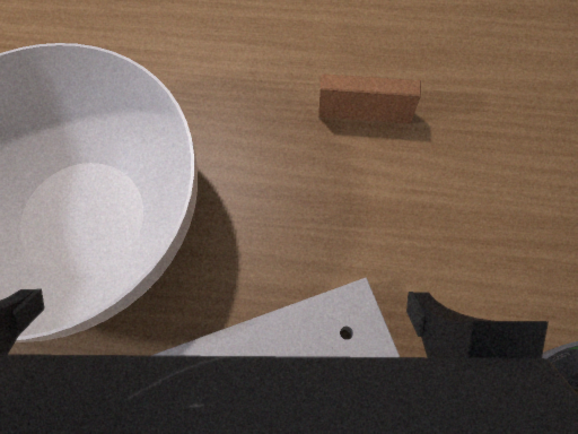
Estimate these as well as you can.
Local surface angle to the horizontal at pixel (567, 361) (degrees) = 81
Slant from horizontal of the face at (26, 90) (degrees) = 65
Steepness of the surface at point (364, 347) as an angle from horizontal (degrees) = 0
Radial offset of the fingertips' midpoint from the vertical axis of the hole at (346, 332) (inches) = 2
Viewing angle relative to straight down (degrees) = 20
